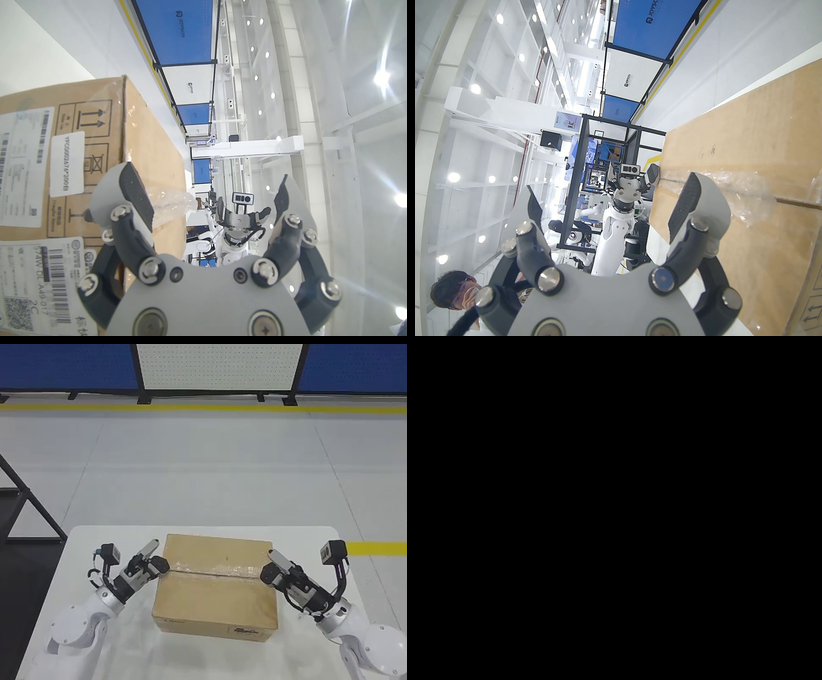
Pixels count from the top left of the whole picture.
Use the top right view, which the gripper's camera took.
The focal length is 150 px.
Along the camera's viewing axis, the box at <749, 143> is 0.16 m out.
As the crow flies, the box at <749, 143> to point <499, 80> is 4.77 m.
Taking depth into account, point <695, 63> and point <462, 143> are 4.19 m apart.
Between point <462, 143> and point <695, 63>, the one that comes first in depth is point <695, 63>.
